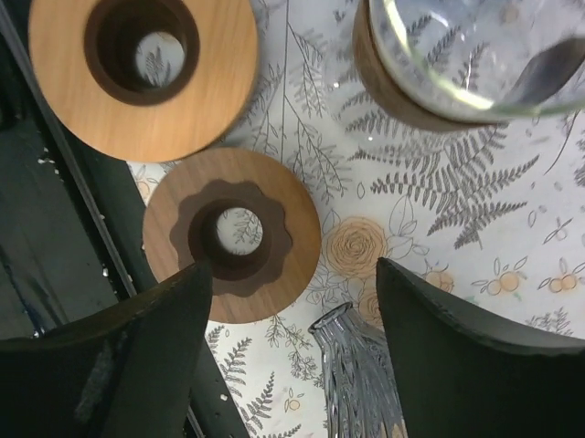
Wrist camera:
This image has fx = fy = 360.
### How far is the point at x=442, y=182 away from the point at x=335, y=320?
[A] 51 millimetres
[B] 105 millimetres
[B]

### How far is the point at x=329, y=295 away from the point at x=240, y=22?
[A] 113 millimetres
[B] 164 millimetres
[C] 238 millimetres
[B]

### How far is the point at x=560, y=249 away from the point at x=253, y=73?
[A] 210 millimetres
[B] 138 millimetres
[A]

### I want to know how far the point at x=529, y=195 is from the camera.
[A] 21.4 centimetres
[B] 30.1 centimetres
[A]

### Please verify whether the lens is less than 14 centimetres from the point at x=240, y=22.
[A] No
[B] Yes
[A]

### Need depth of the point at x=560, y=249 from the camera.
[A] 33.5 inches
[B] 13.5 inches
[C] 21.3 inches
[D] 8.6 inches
[D]

